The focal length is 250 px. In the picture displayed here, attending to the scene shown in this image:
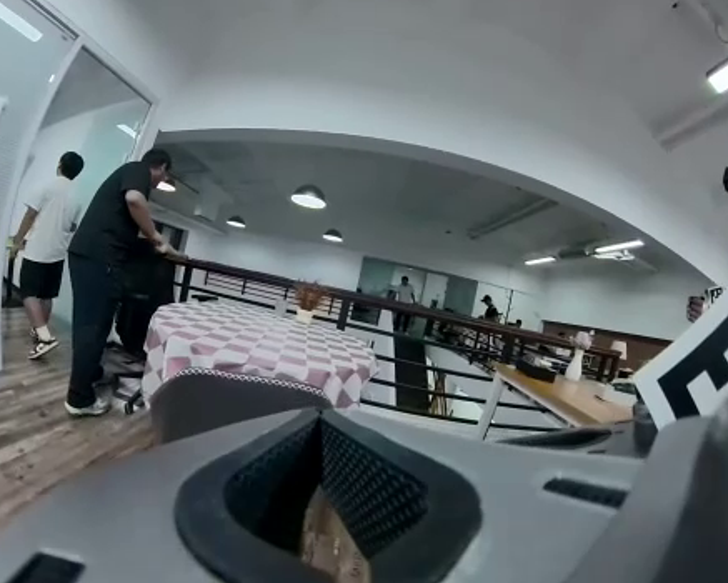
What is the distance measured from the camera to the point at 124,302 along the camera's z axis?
1.079 metres

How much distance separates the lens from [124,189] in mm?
1009

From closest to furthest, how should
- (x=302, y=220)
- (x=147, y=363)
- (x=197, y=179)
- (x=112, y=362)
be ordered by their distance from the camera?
(x=147, y=363), (x=112, y=362), (x=197, y=179), (x=302, y=220)

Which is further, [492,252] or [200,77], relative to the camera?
[492,252]

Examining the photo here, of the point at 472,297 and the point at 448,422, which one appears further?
the point at 472,297

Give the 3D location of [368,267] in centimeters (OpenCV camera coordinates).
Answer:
(13.9, -64.2, 668.5)

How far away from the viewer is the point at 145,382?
0.658 meters

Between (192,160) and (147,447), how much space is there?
583.1 cm

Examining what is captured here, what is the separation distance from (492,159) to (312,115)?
142.7cm

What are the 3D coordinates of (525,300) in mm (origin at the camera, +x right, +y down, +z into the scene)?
(4354, 246, 6393)

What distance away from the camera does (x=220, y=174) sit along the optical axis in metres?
4.963

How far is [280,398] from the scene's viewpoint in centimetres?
40.5

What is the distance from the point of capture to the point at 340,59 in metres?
1.705

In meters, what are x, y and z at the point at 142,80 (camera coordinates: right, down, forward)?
(-1.825, -1.874, 1.256)

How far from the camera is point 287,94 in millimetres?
1707

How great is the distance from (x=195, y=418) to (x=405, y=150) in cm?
206.7

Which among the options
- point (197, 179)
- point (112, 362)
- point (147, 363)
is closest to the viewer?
point (147, 363)

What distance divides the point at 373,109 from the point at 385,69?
45.0 centimetres

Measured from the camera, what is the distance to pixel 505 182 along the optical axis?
75.43 inches

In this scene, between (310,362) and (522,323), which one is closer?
(310,362)

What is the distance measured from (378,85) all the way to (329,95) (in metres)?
0.414

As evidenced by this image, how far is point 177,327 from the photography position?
712mm

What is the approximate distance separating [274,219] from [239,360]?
6435 millimetres
